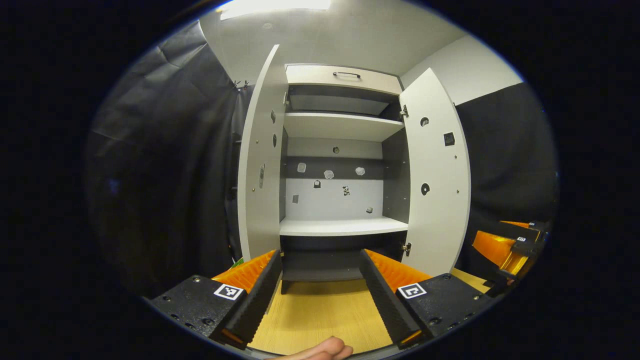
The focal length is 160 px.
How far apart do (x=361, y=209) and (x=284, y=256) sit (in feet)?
1.558

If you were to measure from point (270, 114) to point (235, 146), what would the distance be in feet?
2.254

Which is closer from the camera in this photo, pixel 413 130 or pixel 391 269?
pixel 391 269

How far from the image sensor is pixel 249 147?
0.246 meters

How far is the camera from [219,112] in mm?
732

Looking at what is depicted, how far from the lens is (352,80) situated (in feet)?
1.655

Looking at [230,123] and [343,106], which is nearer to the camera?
[343,106]

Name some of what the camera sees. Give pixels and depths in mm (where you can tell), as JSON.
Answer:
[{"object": "tall white double-door shoe cabinet", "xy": [340, 165], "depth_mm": 794}, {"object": "dark handle", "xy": [358, 76], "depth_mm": 499}, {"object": "pale wood floor", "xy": [320, 315]}]

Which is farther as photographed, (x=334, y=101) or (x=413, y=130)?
(x=334, y=101)

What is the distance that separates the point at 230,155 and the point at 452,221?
43.76 inches

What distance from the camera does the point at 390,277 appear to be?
0.283 ft

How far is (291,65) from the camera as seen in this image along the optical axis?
1.651ft

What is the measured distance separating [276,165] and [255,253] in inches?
11.13

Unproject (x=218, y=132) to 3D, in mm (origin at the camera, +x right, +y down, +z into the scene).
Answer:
(-591, -328, 764)

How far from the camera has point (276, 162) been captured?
451 millimetres

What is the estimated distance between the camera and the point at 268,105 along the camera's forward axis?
1.040 feet

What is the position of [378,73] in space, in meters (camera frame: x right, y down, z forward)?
(0.257, -0.540, 0.510)

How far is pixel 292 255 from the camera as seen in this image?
0.713 m
